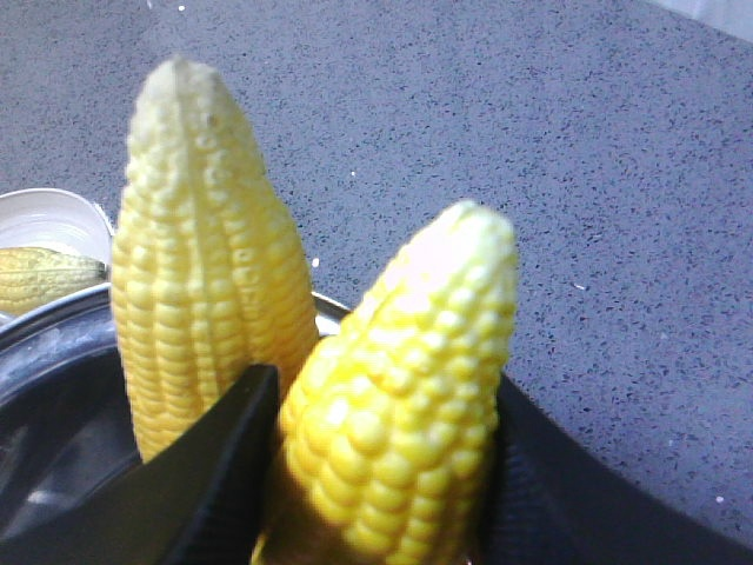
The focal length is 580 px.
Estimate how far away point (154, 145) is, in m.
0.10
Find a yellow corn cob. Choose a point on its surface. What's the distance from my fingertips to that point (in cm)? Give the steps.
Where the fingertips would meet: at (377, 408), depth ~ 12.0 cm
Yellow corn cob: at (213, 299), depth ~ 10.3 cm
Ahead = object depth - fingertip depth = 10.3 - 12.0 = -1.7 cm
Right of the fingertips ~ -2.9 cm
Down from the fingertips ~ -2.4 cm
Distance = sqrt(ahead**2 + right**2 + down**2) = sqrt((-1.7)**2 + (-2.9)**2 + (-2.4)**2) = 4.1 cm
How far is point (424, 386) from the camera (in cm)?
8.5
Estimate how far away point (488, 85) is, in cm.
40.0
